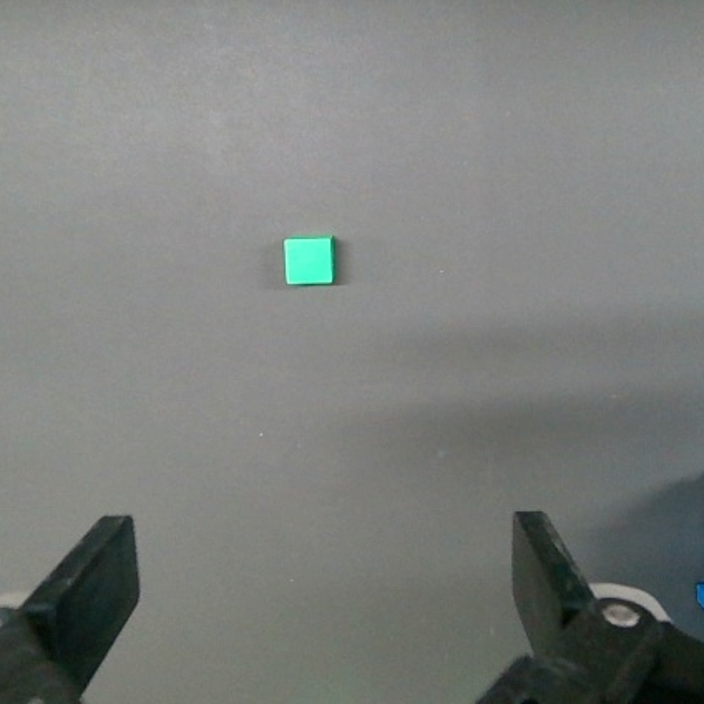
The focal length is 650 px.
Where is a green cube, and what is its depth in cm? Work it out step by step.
Position in the image: (308, 254)
Edge pixels: (284, 260), (332, 260)
Span in the image = 332 - 284 = 48 px
True span ≈ 3.8 cm
Distance from the camera = focal length × true span / span in the image = 650 × 3.8 / 48 = 51.5 cm
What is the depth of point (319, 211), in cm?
52.9
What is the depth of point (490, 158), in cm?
52.0
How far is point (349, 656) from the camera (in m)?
0.608
